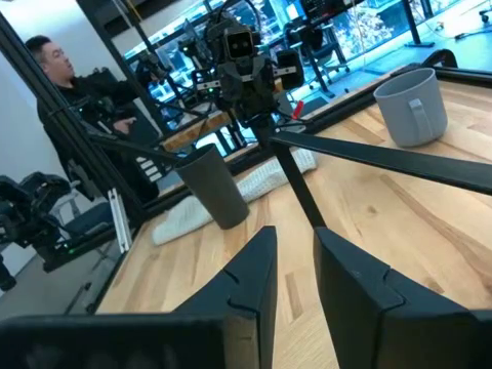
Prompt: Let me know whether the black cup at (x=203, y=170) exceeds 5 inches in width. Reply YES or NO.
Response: NO

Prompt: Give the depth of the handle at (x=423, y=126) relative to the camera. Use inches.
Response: I'd say 18.1 inches.

